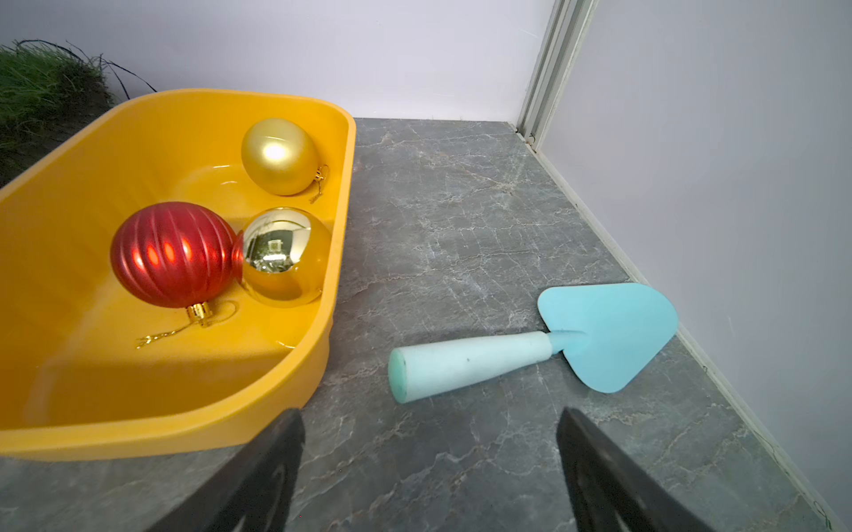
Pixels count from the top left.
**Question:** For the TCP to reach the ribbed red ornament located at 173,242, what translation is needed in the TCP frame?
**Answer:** That's 5.4 in to the left, 0.9 in up and 3.2 in forward.

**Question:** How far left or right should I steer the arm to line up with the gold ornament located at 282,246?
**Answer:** 3.3 in to the left, more or less.

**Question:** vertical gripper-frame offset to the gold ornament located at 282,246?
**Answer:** 0.7 in up in the tool frame.

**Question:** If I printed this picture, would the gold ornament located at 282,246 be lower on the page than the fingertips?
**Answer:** No.

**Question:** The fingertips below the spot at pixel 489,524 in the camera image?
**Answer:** No.

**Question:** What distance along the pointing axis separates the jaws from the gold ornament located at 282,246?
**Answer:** 3.6 in along the approach axis.

